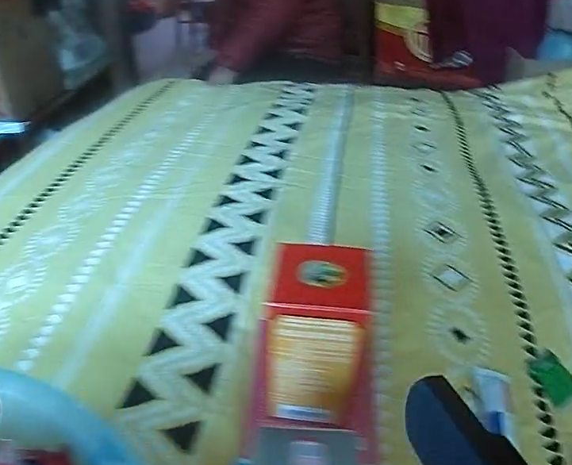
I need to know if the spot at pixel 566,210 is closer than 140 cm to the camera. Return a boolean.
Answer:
True
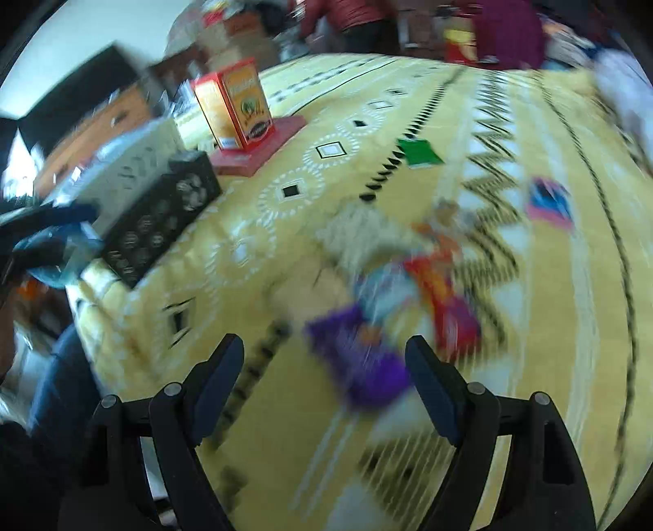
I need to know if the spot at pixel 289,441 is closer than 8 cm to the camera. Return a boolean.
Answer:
False
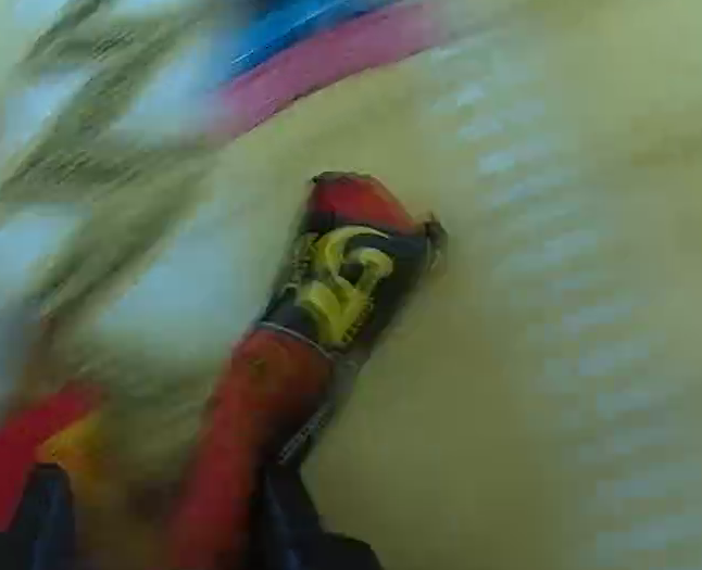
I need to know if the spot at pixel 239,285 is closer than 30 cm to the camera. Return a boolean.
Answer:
True
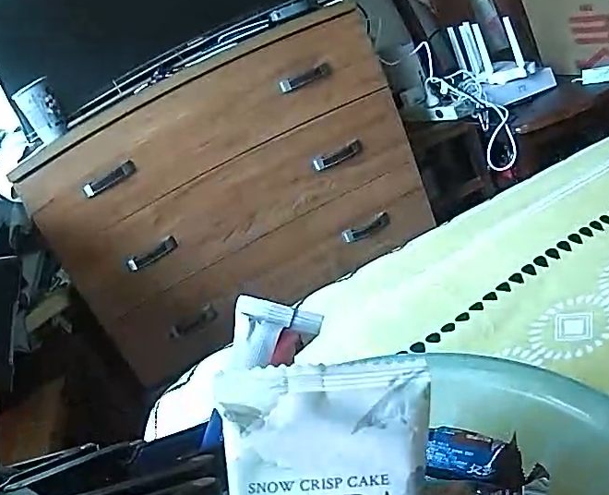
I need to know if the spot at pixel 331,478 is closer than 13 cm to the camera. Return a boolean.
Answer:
True
